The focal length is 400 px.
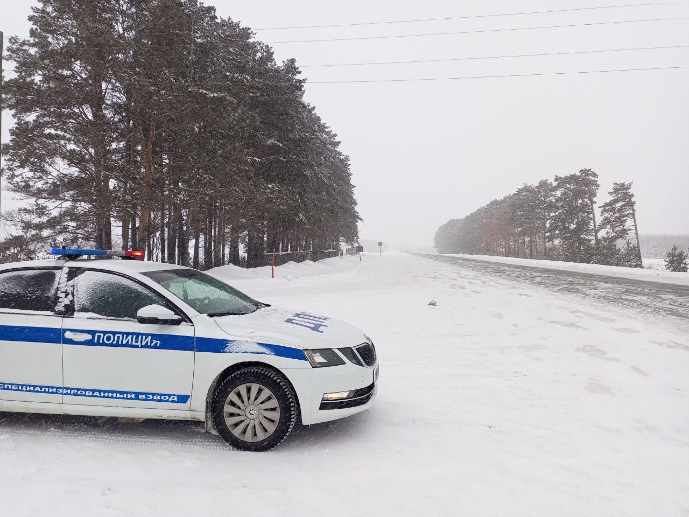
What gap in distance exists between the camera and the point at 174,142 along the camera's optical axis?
58.6 ft

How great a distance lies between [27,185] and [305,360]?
21.0 metres

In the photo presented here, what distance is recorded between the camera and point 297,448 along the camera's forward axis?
347 centimetres

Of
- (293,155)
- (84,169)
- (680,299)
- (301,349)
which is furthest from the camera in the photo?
(293,155)

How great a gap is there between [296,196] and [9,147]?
13.2 meters

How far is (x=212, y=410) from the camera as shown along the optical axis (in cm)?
340

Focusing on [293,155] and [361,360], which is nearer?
[361,360]

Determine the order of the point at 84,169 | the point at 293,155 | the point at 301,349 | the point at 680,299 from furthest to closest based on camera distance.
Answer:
the point at 293,155 → the point at 84,169 → the point at 680,299 → the point at 301,349

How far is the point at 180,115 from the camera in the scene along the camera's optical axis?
52.3ft

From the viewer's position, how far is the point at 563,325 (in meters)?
8.19

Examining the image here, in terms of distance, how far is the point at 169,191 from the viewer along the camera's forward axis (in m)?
16.6

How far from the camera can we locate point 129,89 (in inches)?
625

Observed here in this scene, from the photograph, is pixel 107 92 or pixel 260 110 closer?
pixel 107 92

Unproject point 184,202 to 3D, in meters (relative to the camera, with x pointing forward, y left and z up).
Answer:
(16.59, 6.69, 2.33)

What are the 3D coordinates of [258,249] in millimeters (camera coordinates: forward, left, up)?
(27578, 6016, 656)

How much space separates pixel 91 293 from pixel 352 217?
49014 mm

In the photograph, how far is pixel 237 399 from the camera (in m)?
3.35

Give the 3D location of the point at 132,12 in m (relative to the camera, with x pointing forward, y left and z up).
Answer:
(18.58, 9.96, 11.55)

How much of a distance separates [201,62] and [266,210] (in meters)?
7.61

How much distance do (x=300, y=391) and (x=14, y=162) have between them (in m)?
20.4

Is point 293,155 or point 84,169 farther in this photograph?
point 293,155

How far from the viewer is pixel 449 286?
15617mm

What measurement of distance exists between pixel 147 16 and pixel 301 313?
62.3 feet
